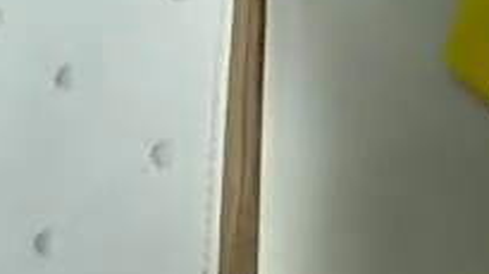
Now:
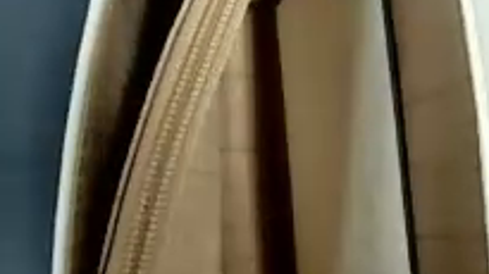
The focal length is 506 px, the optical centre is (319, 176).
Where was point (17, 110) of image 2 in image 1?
out of view
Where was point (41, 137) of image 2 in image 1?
out of view
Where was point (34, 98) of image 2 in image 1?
out of view
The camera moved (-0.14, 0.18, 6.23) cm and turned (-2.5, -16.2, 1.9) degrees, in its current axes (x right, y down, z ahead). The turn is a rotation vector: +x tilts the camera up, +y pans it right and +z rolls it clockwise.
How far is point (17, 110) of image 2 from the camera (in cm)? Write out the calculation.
Same point in image 1: out of view, so can't triangulate
Estimated depth ≈ 15.3 cm
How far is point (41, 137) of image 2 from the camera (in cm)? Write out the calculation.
Same point in image 1: out of view, so can't triangulate
Estimated depth ≈ 15.8 cm
